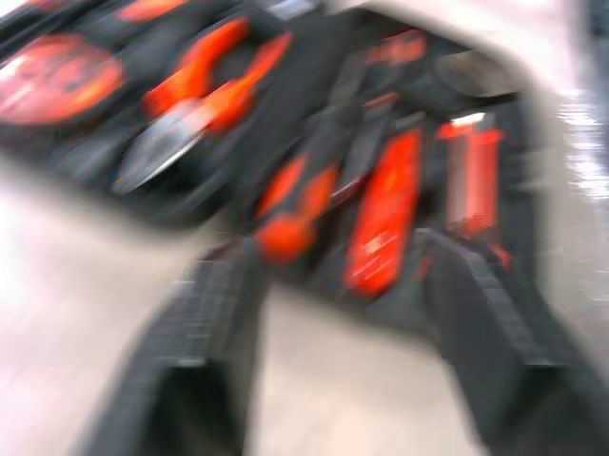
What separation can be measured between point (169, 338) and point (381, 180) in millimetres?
154

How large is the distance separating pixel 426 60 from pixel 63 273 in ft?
0.856

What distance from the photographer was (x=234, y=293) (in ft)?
0.216

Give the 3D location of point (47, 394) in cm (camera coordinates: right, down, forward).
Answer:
(-8.4, 5.4, 12.1)

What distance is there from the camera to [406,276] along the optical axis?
0.162 m

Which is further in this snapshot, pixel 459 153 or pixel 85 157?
pixel 459 153

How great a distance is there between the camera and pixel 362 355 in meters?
0.154

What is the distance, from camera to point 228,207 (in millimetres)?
162

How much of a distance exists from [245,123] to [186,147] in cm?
3.6

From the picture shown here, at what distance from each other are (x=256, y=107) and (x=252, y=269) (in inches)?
5.66

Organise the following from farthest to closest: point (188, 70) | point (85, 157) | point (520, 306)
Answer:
point (188, 70), point (85, 157), point (520, 306)

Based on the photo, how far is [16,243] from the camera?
14.2 centimetres

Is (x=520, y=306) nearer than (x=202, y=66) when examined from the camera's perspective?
Yes

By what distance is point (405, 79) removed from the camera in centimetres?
25.3

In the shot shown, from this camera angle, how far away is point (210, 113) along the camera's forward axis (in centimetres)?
18.6

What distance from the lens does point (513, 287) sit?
6.6 centimetres

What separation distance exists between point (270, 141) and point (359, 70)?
0.101m

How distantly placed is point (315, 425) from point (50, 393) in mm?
89

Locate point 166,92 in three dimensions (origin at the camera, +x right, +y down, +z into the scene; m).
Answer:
(-0.068, -0.068, 0.185)

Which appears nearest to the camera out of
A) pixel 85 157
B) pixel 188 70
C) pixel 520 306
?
pixel 520 306

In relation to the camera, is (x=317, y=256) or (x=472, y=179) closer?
(x=317, y=256)

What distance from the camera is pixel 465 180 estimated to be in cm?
20.6

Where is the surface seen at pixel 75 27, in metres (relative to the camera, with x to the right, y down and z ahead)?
(-0.118, -0.105, 0.192)
